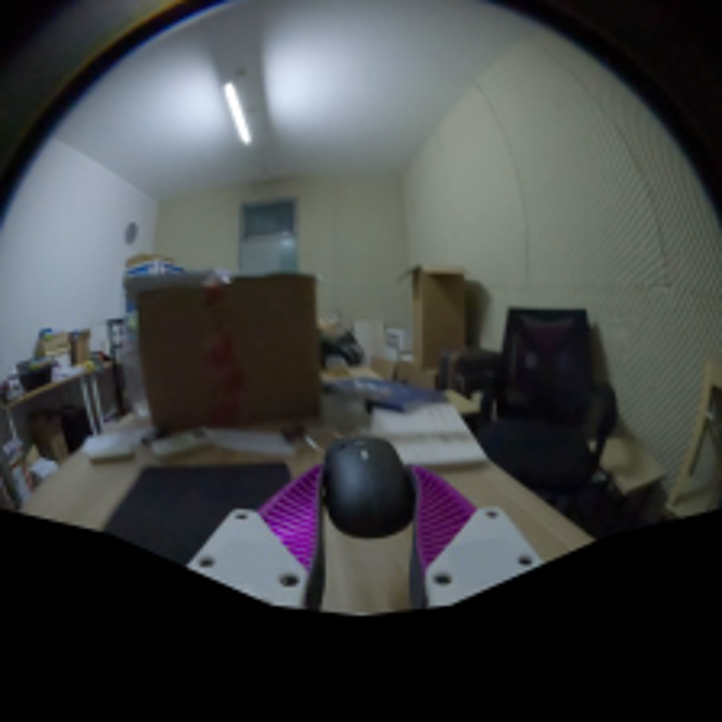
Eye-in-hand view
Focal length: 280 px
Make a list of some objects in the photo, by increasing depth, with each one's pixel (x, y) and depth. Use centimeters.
- black mouse pad: [169, 514]; 23.8 cm
- white paper: [433, 433]; 45.2 cm
- white paper: [236, 439]; 48.5 cm
- brown cardboard box: [243, 352]; 54.0 cm
- blue book: [388, 394]; 66.0 cm
- black office chair: [546, 420]; 104.8 cm
- brown cardboard box: [436, 291]; 206.8 cm
- brown cardboard box: [407, 372]; 253.6 cm
- white paper: [369, 333]; 356.0 cm

